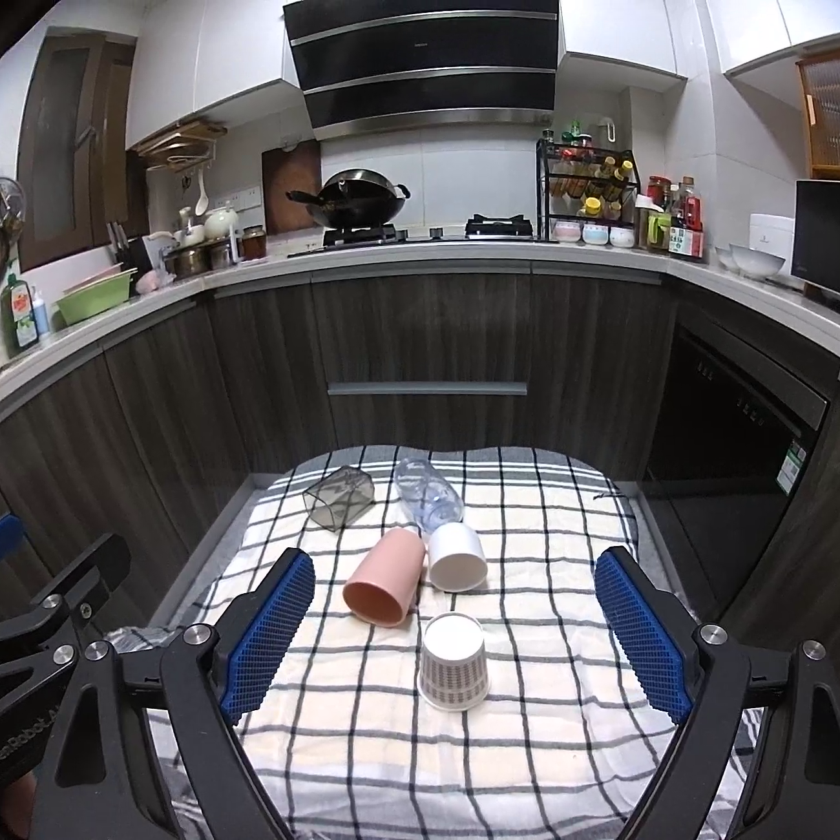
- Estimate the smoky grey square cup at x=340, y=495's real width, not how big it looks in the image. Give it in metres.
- Around 0.077 metres.
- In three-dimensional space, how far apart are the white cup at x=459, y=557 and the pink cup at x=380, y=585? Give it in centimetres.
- Around 9.7 centimetres.
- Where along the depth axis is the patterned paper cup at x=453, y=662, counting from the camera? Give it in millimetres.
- Around 296 millimetres.
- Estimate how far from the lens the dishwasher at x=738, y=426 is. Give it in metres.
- Around 0.659 metres.
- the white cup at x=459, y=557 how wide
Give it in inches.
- Around 2.5 inches.
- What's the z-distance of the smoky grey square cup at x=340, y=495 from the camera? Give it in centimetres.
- Around 57.2 centimetres.
